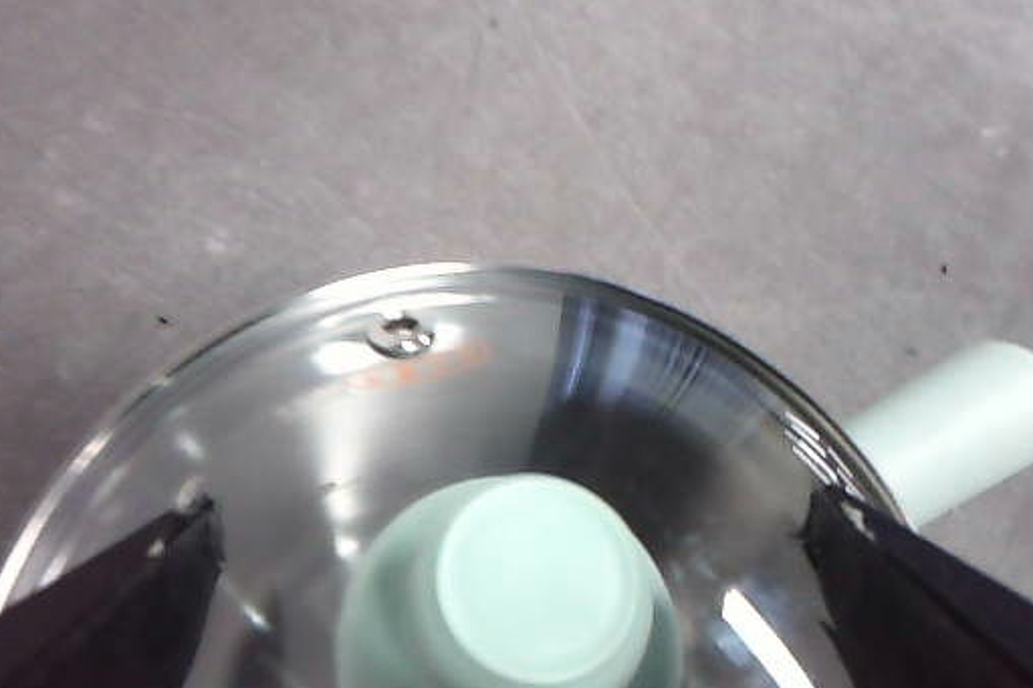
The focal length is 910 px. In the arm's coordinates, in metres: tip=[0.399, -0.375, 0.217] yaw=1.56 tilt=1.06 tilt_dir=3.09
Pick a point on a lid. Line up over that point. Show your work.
Lid: at (402, 384)
Going straight down, the gripper lands at: (525, 519)
Gap right in the image ≈ -0.020 m
Gap up in the image ≈ 0.042 m
Image right, in the arm's axes = (cos(yaw), sin(yaw)) = (cos(1.56), sin(1.56)) = (0.011, 1.000)
Image up, in the arm's axes = (-sin(yaw), cos(yaw)) = (-1.000, 0.011)
Move = gap right * image right + gap up * image up = -0.020 * (0.011, 1.000) + 0.042 * (-1.000, 0.011) = (-0.042, -0.020) m
Target = tip + move = (0.399, -0.375) + (-0.042, -0.020) = (0.357, -0.395) m
Distance to move = sqrt((-0.042)^2 + (-0.020)^2) = 0.047 m
Already lined up (within 0.02 m)? 0.047 >= 0.02, so no
